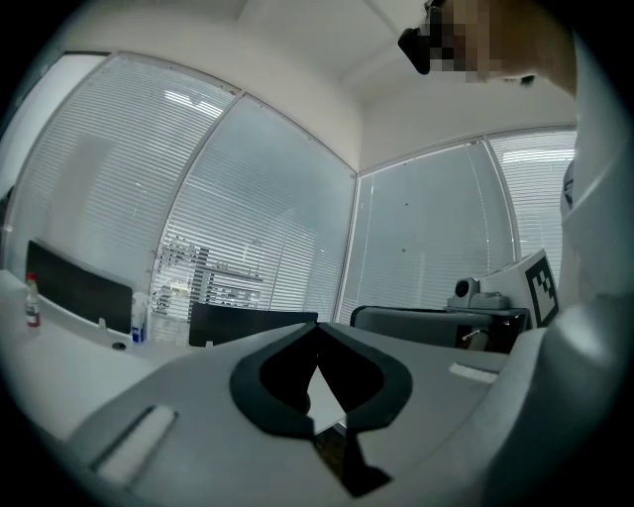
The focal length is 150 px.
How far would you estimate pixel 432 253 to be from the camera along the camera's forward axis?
77.5 centimetres

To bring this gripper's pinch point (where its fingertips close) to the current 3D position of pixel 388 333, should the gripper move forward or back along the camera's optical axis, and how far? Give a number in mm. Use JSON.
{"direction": "back", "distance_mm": 25}

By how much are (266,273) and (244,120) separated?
984mm

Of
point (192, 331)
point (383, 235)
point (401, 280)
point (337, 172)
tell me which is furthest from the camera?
point (337, 172)

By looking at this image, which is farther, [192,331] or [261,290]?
[261,290]

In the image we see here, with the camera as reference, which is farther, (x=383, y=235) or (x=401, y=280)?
(x=383, y=235)

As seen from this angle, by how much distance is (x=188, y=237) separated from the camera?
0.584m

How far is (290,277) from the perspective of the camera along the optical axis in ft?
3.053

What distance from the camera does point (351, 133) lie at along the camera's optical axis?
53.35 inches

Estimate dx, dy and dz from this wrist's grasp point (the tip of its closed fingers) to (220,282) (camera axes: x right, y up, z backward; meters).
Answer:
(-0.500, -0.104, -0.567)

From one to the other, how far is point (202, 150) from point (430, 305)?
152.0 centimetres

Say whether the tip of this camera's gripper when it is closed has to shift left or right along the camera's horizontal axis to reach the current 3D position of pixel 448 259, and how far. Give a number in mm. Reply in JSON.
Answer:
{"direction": "right", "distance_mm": 744}

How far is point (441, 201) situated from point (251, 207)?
1179mm

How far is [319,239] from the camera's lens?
42.40 inches

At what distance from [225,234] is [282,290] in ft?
1.527

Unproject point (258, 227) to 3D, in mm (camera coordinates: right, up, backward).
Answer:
(-333, 139, -803)

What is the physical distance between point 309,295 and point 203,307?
651mm

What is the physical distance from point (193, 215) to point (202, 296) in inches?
15.79

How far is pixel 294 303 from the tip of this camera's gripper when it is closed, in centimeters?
89.7

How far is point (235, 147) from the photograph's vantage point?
697 mm

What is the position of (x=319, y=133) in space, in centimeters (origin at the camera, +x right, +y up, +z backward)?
(1.9, 101.8, -108.3)

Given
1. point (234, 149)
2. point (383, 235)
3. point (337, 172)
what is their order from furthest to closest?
point (337, 172)
point (383, 235)
point (234, 149)

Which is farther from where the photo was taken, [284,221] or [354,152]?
[354,152]

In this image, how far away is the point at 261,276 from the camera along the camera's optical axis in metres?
0.812

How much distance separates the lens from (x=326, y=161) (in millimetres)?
1127

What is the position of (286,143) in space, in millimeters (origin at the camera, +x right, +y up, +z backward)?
(-212, 763, -901)

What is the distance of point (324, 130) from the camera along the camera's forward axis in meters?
1.118
